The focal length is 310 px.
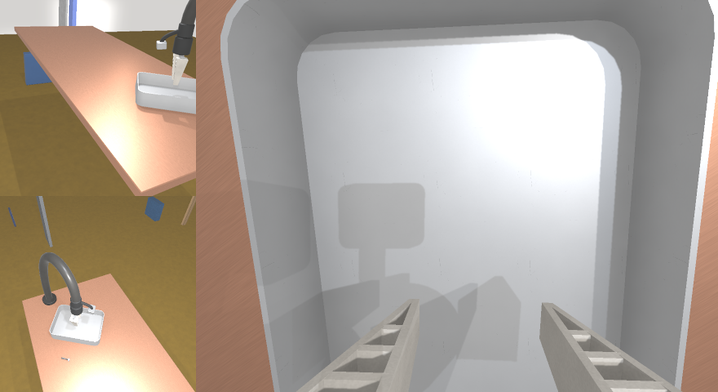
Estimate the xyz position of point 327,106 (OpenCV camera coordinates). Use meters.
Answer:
(-0.075, -0.052, 0.181)

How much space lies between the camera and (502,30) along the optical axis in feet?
0.556

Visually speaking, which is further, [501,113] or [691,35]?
[501,113]

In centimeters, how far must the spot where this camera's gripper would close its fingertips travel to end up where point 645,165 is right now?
12.0

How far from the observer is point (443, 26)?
16.9cm

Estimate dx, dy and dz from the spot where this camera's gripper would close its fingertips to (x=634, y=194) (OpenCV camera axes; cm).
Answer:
(9.3, -5.3, 4.8)

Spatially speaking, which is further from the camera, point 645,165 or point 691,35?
point 645,165

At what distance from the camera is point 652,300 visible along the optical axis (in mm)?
164

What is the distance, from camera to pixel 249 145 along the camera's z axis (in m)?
0.139

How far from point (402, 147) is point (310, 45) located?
76 millimetres

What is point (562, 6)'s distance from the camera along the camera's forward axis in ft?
0.486

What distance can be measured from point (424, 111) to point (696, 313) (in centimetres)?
21.2

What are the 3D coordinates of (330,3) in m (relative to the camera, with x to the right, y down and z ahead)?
(-0.056, -0.085, 0.137)

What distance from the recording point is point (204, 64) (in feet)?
0.597

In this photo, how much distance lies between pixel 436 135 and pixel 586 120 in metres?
0.086

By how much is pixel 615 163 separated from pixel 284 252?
0.190 m

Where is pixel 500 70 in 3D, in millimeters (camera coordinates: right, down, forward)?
(24, -70, 173)

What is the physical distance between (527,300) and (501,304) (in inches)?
0.67

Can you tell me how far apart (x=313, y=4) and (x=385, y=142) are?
0.073m

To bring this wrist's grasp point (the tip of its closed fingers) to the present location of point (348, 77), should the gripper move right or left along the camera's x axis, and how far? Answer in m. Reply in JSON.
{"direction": "left", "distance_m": 0.071}

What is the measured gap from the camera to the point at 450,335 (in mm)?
205

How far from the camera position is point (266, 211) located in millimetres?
150

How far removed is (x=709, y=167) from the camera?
0.181m
